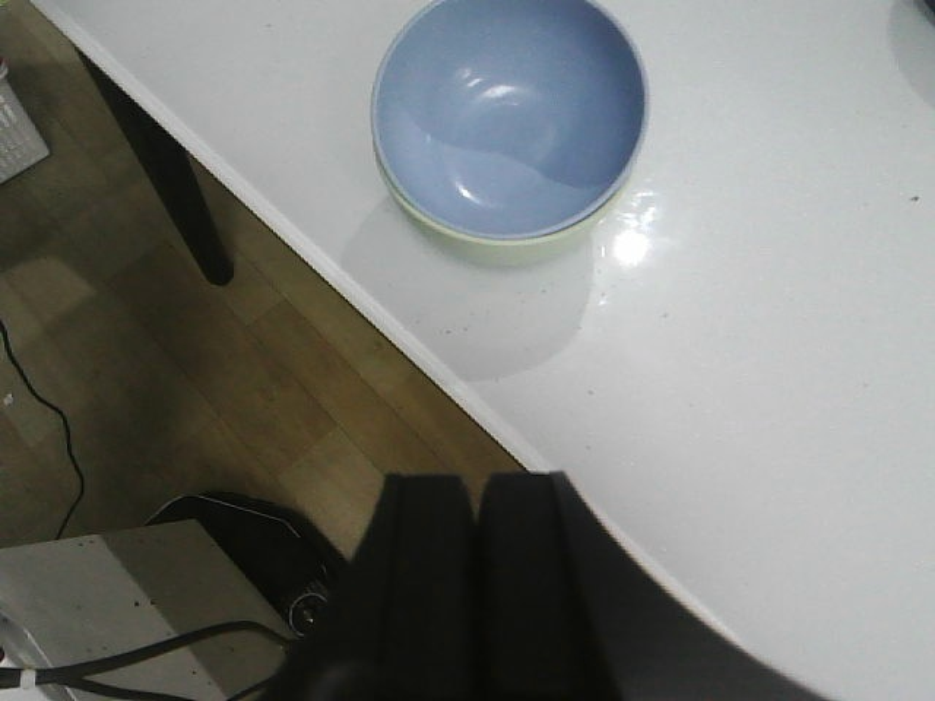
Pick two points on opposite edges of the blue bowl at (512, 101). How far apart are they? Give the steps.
Physical size ~ 13.1 cm
Edges: (373, 120), (642, 120)
Size in the image = 642 - 373 = 269 px
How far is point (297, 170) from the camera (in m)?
0.430
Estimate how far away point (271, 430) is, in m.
1.110
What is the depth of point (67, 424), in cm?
111.7
